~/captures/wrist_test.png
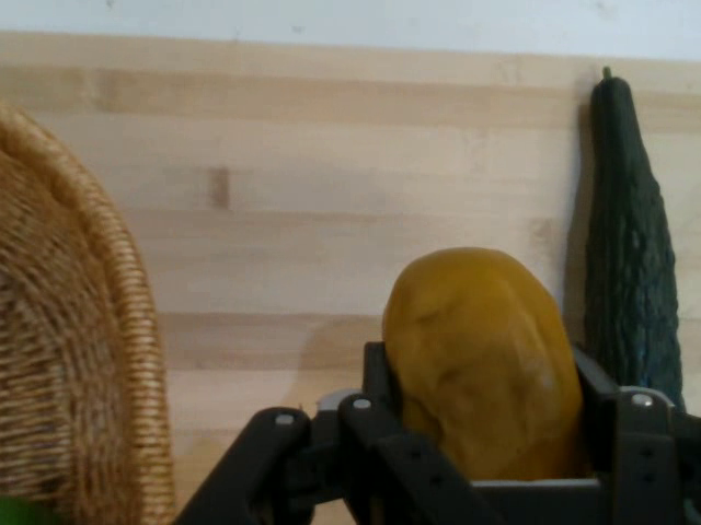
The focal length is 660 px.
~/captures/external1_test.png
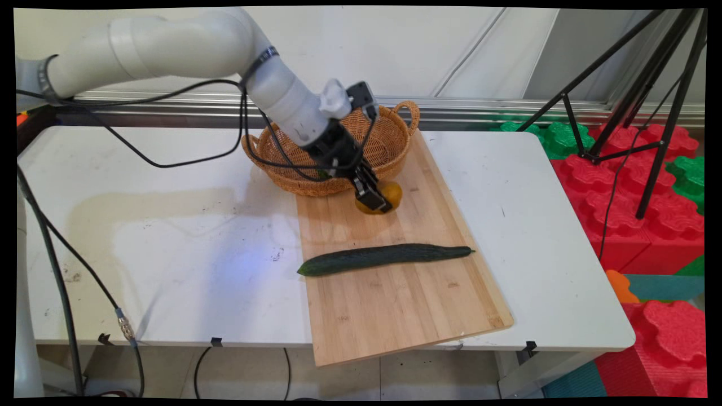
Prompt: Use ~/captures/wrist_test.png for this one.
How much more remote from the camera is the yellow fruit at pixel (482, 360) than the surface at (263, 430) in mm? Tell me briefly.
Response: The yellow fruit at pixel (482, 360) is farther by 22 mm.

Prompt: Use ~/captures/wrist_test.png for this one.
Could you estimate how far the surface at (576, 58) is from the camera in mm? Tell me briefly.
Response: The camera is 334 mm from the surface at (576, 58).

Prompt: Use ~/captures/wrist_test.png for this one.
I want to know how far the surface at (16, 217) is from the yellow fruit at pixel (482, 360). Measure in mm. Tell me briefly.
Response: 185 mm or so.

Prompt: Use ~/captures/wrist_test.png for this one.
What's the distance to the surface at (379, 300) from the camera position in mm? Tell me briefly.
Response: Roughly 280 mm from the viewpoint.

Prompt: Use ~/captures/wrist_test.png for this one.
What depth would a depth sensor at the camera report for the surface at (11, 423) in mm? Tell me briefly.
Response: About 246 mm from the camera.

